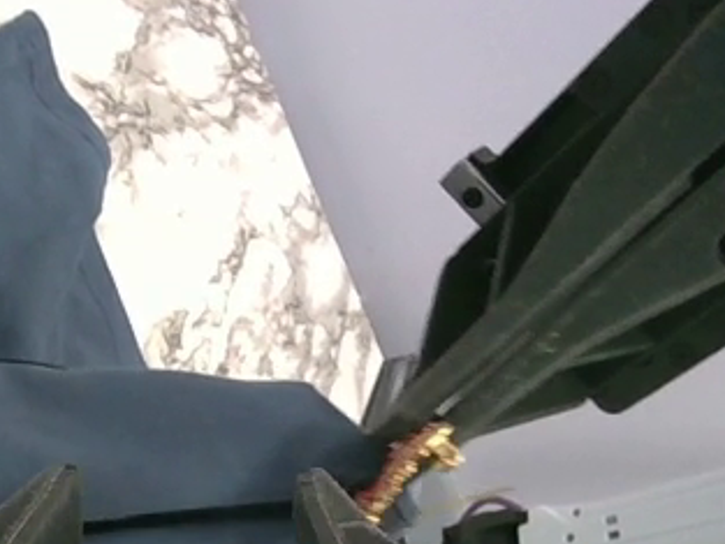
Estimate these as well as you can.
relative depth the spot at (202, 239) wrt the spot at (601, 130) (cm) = 38.7
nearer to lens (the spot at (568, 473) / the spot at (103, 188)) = spot at (103, 188)
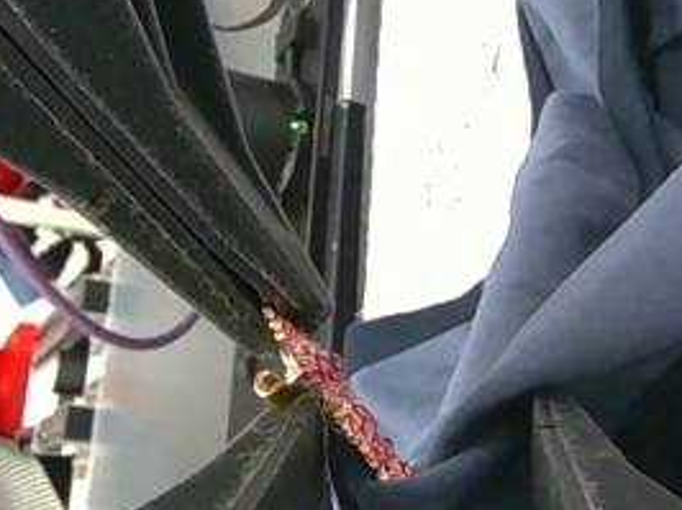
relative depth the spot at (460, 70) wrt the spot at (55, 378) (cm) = -67.0
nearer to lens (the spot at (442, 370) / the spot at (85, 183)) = spot at (85, 183)
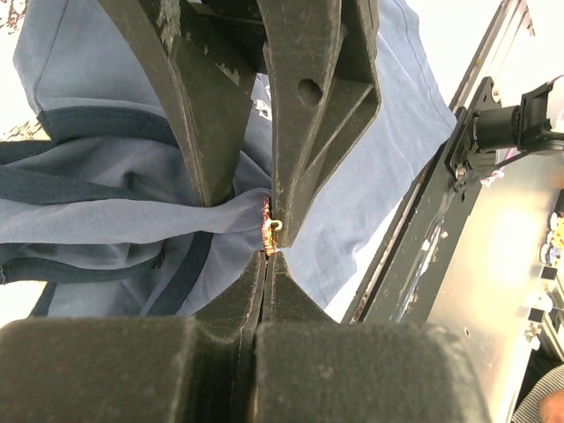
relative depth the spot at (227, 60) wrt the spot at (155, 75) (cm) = 2.2
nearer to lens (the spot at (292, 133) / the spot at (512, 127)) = spot at (292, 133)
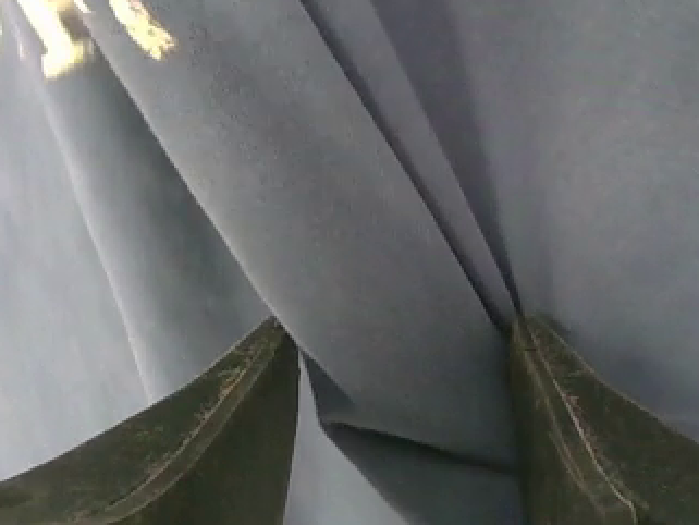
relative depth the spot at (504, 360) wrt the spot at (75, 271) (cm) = -4.4
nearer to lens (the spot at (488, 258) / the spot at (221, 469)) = spot at (221, 469)
